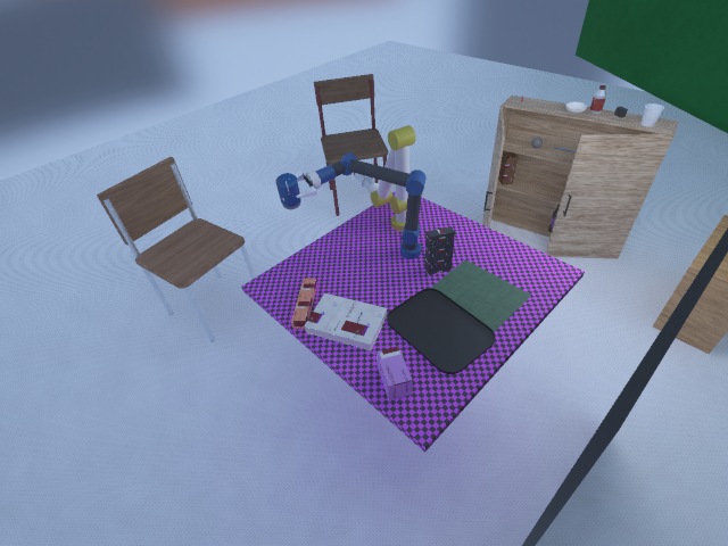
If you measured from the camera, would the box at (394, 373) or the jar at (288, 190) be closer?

The box

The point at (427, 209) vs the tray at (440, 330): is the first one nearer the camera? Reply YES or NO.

NO

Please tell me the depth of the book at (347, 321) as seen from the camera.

~1.37 m

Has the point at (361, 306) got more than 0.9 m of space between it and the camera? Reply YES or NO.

YES

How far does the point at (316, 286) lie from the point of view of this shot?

~1.54 m

